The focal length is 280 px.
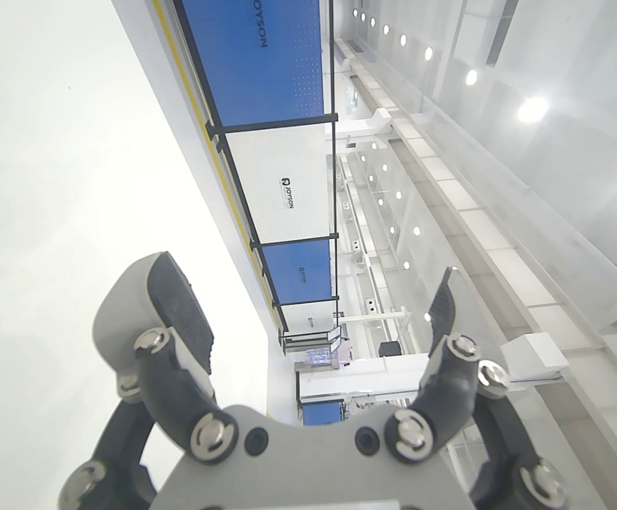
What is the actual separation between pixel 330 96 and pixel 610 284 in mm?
3381

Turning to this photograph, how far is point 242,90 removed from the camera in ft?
6.671

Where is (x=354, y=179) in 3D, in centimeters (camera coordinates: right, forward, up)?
(127.1, 725.1, 207.4)

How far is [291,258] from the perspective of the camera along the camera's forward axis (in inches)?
124.15

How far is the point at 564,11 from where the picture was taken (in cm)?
249.7

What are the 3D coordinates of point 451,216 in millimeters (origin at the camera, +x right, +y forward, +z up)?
(2535, 4615, 681)

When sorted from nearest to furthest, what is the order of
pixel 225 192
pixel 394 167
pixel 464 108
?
pixel 225 192, pixel 464 108, pixel 394 167

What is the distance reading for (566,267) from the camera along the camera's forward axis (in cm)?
303.6

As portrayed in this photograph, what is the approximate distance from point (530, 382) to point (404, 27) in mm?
6563

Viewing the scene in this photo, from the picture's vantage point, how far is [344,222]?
22.289 feet

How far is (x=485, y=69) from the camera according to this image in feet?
11.730

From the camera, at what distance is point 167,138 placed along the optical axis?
1.352 ft

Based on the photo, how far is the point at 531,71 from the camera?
2962 millimetres

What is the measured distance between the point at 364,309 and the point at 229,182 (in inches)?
175.39

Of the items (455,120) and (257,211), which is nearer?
(257,211)

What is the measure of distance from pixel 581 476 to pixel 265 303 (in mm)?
4099

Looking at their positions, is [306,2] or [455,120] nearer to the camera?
[306,2]

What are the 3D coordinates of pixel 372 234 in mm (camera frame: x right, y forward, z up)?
(1659, 6746, 537)

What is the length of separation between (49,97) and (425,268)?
5758 mm

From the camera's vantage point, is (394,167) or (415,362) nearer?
(415,362)

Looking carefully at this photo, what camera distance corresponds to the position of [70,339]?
22.1cm

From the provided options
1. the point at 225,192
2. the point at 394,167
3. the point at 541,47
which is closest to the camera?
the point at 225,192

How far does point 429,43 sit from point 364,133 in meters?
1.781
